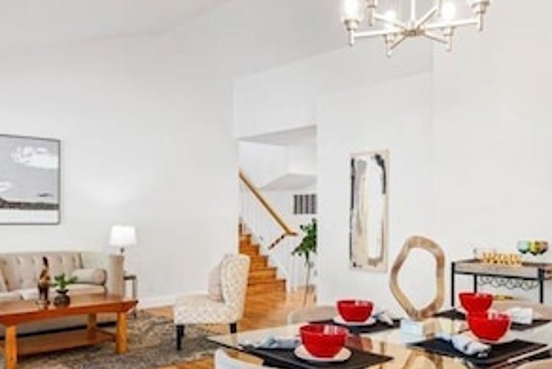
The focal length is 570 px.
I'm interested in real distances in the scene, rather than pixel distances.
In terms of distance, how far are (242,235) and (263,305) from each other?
1884mm

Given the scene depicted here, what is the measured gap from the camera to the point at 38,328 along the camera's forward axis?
221 inches

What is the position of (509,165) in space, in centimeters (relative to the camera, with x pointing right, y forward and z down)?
(189, 474, -14)

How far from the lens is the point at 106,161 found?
7443 millimetres

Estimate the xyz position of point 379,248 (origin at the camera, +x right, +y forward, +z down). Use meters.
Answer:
(1.13, 6.32, 0.73)

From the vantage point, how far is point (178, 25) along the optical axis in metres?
7.24

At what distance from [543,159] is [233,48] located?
4.19 meters

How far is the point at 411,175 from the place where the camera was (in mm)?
6055

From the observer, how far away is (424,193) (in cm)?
592

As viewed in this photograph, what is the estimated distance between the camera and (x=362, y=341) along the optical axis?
2.33 meters

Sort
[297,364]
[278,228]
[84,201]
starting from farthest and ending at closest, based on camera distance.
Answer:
1. [278,228]
2. [84,201]
3. [297,364]

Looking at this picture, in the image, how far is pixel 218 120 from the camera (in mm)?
8536

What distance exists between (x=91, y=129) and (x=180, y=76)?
5.19 feet

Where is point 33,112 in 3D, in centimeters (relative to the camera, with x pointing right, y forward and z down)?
(-294, 680, -86)

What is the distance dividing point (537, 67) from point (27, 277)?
17.9 ft

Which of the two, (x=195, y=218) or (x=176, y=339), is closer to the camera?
(x=176, y=339)

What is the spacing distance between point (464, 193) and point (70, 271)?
4421 millimetres

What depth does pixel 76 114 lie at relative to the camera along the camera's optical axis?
718cm

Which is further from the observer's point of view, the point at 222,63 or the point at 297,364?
the point at 222,63

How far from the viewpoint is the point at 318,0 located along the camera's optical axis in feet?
18.9

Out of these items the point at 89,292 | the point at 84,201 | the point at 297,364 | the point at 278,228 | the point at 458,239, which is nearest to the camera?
the point at 297,364

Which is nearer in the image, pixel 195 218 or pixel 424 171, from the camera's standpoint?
pixel 424 171

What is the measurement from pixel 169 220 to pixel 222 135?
1.54 m
